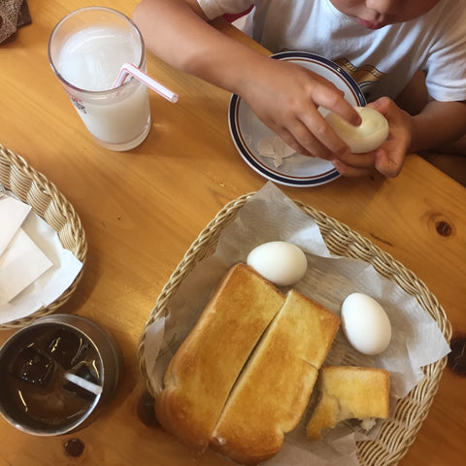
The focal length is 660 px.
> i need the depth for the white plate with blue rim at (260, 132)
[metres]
0.620 metres
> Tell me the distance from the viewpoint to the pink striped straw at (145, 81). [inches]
20.4 inches
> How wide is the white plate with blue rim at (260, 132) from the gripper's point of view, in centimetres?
12.3 centimetres
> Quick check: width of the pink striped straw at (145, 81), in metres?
0.007 metres
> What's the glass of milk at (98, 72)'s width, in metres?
0.071 metres
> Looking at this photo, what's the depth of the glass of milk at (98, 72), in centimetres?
54.8 centimetres
